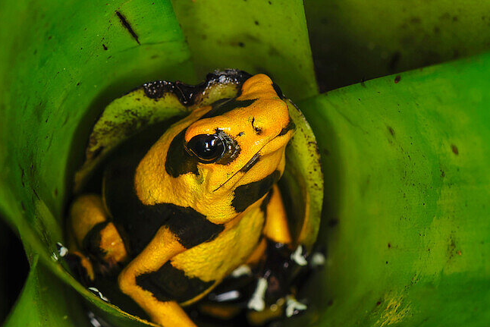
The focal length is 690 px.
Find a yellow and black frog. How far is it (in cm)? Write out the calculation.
Location: (195, 210)
Endpoints: (135, 300), (277, 87)
Apparent size = sqrt((277 - 135)^2 + (300 - 87)^2) = 256 px
True size ≈ 2.4 cm
Depth = focal length * true size / apparent size = 690 * 2.4 / 256 = 6.5 cm
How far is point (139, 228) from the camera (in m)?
0.067
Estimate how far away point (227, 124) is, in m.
0.056
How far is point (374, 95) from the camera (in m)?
0.049
